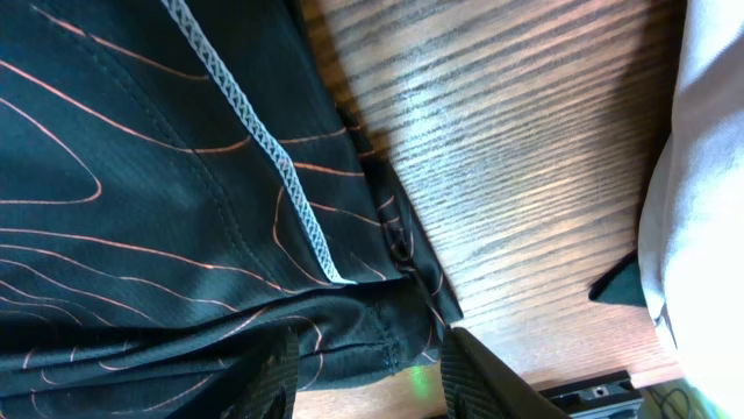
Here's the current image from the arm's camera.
1. how much to nudge the hand left or right for the black fabric located at column 161, row 268
Use a full sentence.
The lateral move that lines the hand up with the black fabric located at column 161, row 268 is 0.062 m left.
2. In the wrist cam, what up/down offset separates the end effector's pointing axis from the black fabric located at column 161, row 268? Use a full sentence.
In the eye-in-hand camera, the up/down gap between the gripper's aim and the black fabric located at column 161, row 268 is 0.008 m up.
3. what is distance of the black fabric located at column 161, row 268 to the camera
Use a full sentence.
The black fabric located at column 161, row 268 has a depth from the camera of 0.112 m.
